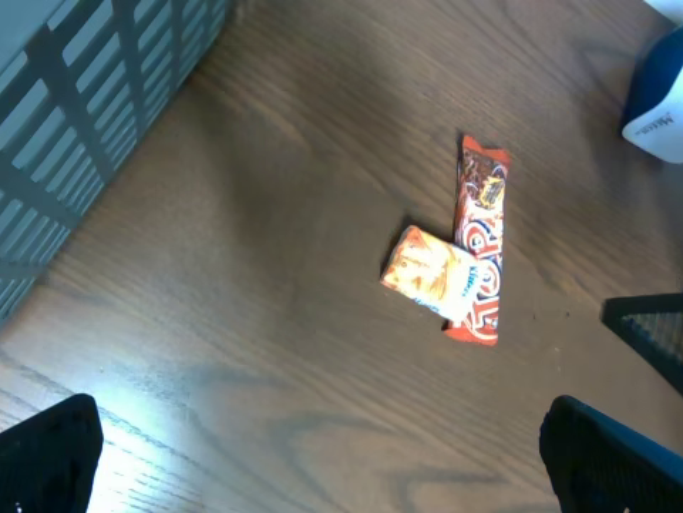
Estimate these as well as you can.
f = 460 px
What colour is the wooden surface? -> The wooden surface is brown.
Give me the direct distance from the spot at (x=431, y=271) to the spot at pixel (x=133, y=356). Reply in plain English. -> The actual distance between the spot at (x=431, y=271) and the spot at pixel (x=133, y=356) is close to 23.8 centimeters.
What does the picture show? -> Two wrapped snacks lie overlapping on a wooden surface, with a slatted plastic basket at the upper left and dark gripper fingers at the bottom corners.
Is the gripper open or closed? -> It is open.
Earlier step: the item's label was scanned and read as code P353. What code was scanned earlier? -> P353
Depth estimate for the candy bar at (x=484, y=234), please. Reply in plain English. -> The range from the camera to the candy bar at (x=484, y=234) is 40.8 centimeters.
